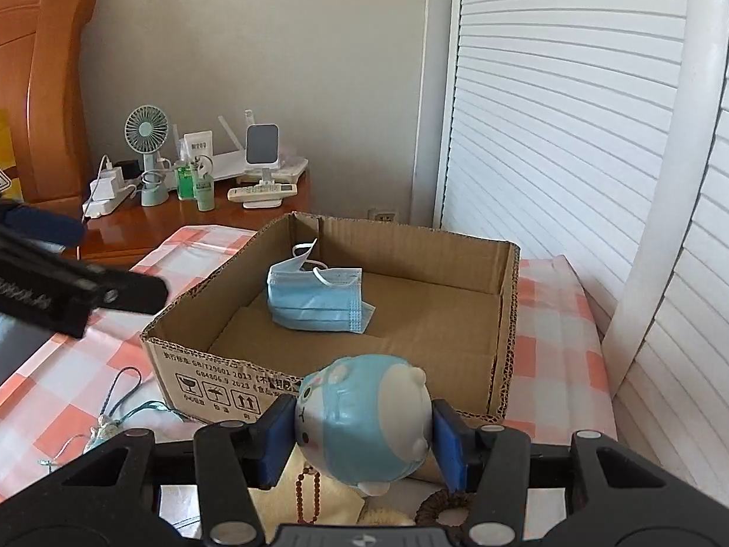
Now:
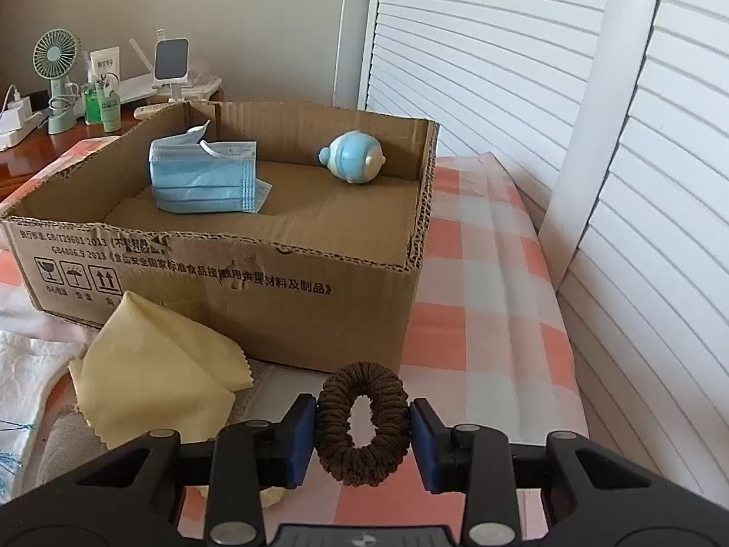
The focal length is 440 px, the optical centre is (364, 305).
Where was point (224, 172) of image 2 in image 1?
[334, 296]
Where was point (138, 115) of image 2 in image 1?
[232, 197]
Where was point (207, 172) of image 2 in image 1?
[318, 296]
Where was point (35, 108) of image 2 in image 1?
[126, 177]
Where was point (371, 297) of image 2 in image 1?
hidden
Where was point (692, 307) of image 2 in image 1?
[722, 422]
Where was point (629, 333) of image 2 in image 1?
[671, 438]
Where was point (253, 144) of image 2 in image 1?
[358, 270]
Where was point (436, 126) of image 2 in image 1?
[516, 250]
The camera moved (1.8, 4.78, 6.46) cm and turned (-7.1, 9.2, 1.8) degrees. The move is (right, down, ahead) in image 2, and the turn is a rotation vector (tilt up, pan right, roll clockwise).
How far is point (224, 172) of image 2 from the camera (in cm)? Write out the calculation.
Same point in image 1: (334, 296)
Lens distortion: too large to triangulate
Depth by eye ≈ 31.3 cm
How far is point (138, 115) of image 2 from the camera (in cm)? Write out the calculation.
Same point in image 1: (232, 197)
Lens distortion: too large to triangulate
Depth by eye ≈ 65.4 cm
